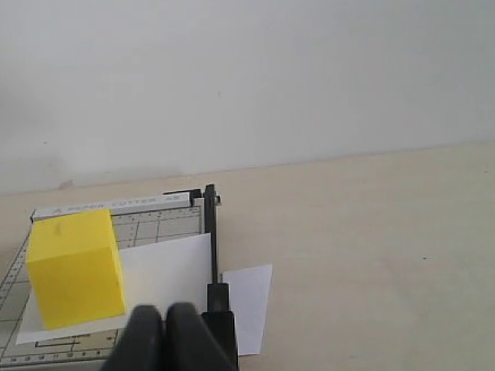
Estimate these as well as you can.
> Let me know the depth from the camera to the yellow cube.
38.1 cm
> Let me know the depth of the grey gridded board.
37.7 cm
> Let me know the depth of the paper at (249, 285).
47.3 cm
